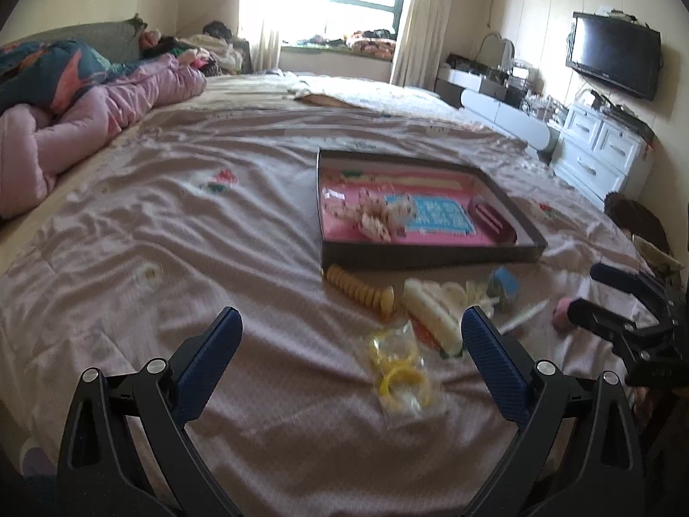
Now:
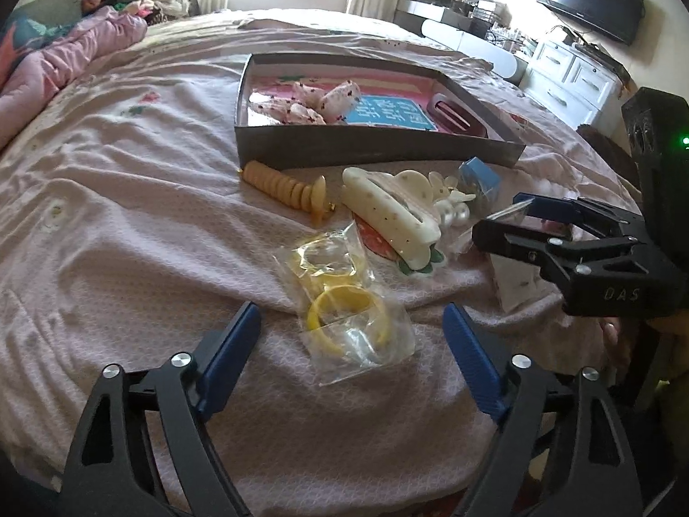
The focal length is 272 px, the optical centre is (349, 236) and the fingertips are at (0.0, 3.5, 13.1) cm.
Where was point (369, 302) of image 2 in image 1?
[420, 379]
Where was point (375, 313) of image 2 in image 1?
[423, 385]
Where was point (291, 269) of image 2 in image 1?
[369, 355]
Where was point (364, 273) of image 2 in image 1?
[417, 359]
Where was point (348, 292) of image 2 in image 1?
[407, 372]
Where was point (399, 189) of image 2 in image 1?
[443, 297]
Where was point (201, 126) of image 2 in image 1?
[282, 220]
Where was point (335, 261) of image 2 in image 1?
[399, 351]
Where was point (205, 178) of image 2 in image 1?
[296, 275]
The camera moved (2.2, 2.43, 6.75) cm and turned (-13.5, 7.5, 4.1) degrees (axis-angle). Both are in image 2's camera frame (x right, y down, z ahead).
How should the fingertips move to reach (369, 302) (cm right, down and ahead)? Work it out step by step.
In image 1: (420, 379)
Lens distortion: too large to triangulate
Depth ≈ 11.9 cm
Right of the camera = (x - centre x) * depth / focal length = (369 - 349) * 11.9 / 272 = 0.9 cm
Down from the camera = (y - centre y) * depth / focal length = (302 - 236) * 11.9 / 272 = 2.9 cm
From the fingertips = (right, down, depth) - fingertips = (0.9, 2.9, 11.9) - (0.0, 3.5, 13.1) = (0.9, -0.6, -1.2) cm
Is that point where the fingertips would close? yes
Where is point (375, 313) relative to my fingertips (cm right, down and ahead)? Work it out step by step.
In image 1: (423, 385)
Lens distortion: too large to triangulate
Depth ≈ 11.5 cm
Right of the camera = (x - centre x) * depth / focal length = (375 - 349) * 11.5 / 272 = 1.1 cm
Down from the camera = (y - centre y) * depth / focal length = (313 - 236) * 11.5 / 272 = 3.3 cm
From the fingertips = (right, down, depth) - fingertips = (1.1, 3.3, 11.5) - (0.0, 3.5, 13.1) = (1.1, -0.2, -1.6) cm
Is that point where the fingertips would close? yes
